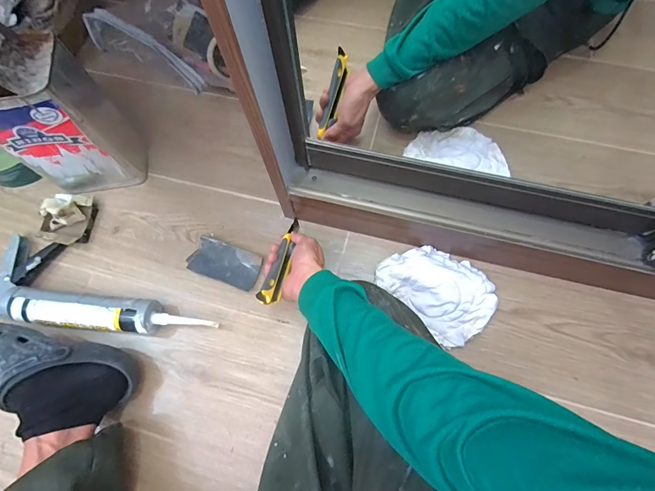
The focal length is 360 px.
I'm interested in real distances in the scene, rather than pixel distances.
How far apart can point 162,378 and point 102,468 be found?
0.137 metres

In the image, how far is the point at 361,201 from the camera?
20.94 inches

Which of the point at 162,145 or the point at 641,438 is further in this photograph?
the point at 162,145

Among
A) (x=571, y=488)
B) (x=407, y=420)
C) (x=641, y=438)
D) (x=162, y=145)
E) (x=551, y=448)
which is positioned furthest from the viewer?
(x=162, y=145)

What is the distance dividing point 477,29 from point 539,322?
0.447 meters

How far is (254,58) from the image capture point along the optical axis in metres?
0.332

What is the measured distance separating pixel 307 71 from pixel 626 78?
613 millimetres

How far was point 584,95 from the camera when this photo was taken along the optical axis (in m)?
0.694

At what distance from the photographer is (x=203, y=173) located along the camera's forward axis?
68.2 centimetres

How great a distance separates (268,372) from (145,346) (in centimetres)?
20.1

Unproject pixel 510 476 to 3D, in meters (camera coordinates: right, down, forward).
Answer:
(0.115, 0.145, 0.227)

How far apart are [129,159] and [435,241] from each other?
54.5cm

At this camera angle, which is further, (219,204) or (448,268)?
(219,204)

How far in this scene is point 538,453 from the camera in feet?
0.732

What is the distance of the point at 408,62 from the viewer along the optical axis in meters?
0.554

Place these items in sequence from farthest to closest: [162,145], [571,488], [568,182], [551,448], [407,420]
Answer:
[162,145] > [568,182] > [407,420] > [551,448] > [571,488]

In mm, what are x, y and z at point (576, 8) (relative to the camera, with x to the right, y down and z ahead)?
(437, -415, 635)

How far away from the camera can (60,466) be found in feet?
1.348

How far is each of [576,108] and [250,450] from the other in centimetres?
83.4

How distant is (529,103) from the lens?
0.703 m

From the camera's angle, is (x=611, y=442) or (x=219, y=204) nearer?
(x=611, y=442)

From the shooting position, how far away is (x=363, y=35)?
78.1 cm

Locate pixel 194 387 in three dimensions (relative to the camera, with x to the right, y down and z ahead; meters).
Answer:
(-0.204, 0.218, 0.555)
